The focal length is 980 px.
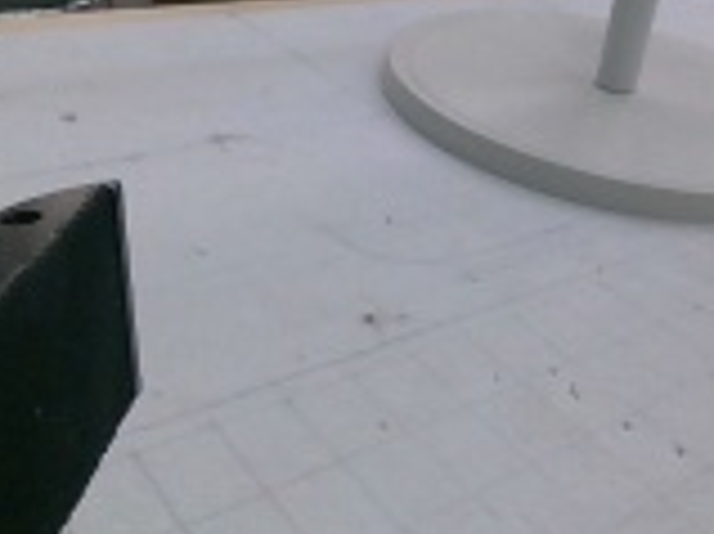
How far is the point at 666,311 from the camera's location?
0.992 ft

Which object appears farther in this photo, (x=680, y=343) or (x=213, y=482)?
(x=680, y=343)

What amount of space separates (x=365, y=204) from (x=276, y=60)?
135 millimetres

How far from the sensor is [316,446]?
233 mm

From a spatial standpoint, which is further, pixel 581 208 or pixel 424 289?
pixel 581 208

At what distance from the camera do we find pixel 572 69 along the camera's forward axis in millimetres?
455

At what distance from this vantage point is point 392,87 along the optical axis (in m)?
0.417

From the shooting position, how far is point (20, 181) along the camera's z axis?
32.2 centimetres

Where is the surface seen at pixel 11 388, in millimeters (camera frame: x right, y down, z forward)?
(-28, 10, 81)

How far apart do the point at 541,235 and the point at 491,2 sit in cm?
28.4

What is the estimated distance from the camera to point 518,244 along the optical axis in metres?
0.326

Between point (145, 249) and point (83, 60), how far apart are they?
15.2 cm

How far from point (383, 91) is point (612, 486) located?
240 mm

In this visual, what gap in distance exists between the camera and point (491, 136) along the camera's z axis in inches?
14.59

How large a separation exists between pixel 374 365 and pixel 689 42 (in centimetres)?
39.3

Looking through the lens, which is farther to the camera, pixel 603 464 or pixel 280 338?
pixel 280 338

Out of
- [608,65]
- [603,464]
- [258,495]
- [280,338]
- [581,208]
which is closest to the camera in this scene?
[258,495]

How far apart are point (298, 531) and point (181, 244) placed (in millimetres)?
117

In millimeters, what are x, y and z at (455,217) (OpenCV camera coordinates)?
(35, -17, 337)

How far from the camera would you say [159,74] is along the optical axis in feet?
1.354

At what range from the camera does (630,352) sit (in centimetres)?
28.1

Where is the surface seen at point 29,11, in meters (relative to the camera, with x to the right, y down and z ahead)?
(-0.373, -0.294, 1.118)

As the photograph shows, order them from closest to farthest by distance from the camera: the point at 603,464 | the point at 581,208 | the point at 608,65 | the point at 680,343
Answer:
the point at 603,464 → the point at 680,343 → the point at 581,208 → the point at 608,65
